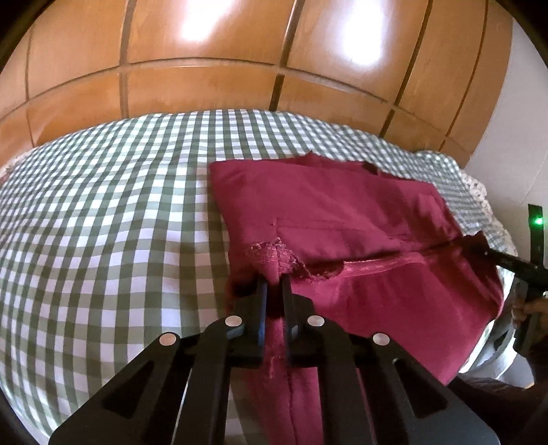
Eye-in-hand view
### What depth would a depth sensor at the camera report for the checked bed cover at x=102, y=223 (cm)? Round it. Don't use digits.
Eighteen centimetres

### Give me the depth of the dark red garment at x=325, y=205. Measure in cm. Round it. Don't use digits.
Twenty-three centimetres

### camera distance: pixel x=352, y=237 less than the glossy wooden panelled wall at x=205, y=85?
Yes

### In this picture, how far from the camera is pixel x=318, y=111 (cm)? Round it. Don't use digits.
Fifty-two centimetres

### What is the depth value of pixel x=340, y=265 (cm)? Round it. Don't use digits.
Eighteen centimetres

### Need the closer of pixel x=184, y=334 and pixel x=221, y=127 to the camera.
Pixel x=184, y=334

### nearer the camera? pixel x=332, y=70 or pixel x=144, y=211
Pixel x=144, y=211

